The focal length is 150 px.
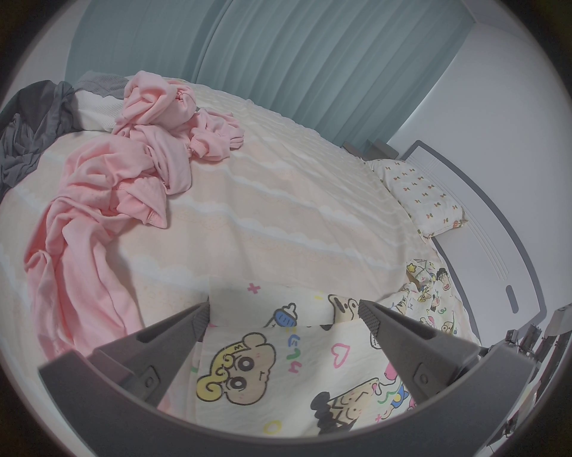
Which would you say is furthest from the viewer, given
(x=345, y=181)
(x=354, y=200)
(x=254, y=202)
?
(x=345, y=181)

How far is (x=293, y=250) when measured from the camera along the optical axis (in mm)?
165

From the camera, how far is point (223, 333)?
0.263ft

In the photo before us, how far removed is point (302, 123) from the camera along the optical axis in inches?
41.82

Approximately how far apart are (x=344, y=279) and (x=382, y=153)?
1422mm

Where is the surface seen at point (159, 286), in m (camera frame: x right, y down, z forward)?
(-0.089, 0.041, 0.086)

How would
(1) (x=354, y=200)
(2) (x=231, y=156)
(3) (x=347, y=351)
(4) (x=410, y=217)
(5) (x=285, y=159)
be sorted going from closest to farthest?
(3) (x=347, y=351) < (2) (x=231, y=156) < (5) (x=285, y=159) < (1) (x=354, y=200) < (4) (x=410, y=217)

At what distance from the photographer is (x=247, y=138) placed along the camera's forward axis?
299 mm

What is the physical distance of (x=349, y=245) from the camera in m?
0.220

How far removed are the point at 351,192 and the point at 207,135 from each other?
1.203ft

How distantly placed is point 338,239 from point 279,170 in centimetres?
15.6

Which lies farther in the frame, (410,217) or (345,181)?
(410,217)

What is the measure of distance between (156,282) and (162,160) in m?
0.104

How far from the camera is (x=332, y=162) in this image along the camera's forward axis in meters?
0.538

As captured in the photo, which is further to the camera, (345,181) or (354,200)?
(345,181)

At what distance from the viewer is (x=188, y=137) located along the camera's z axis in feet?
0.538

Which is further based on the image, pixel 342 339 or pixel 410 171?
pixel 410 171

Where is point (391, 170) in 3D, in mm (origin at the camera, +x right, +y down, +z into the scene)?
(683, -376, 834)

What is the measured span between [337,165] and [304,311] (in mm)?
565

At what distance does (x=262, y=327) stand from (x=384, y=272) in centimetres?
22.8

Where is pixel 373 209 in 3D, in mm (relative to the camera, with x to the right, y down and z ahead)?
(251, -55, 403)

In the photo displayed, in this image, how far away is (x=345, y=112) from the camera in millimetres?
1005

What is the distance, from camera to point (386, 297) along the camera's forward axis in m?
0.178
